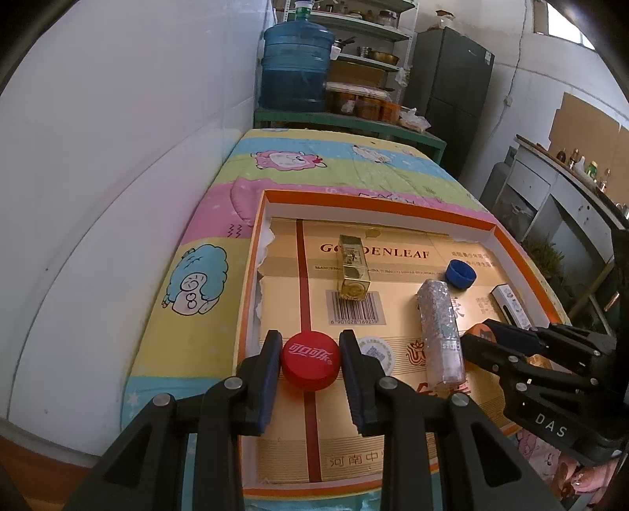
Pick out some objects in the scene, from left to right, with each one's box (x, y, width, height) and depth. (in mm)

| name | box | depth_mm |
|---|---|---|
| green table | [254, 108, 192, 57] | 904 |
| cardboard box lid | [327, 61, 58, 26] | 724 |
| silver glitter tube | [417, 279, 48, 111] | 121 |
| blue bottle cap | [445, 259, 32, 30] | 196 |
| small white box | [492, 284, 40, 46] | 172 |

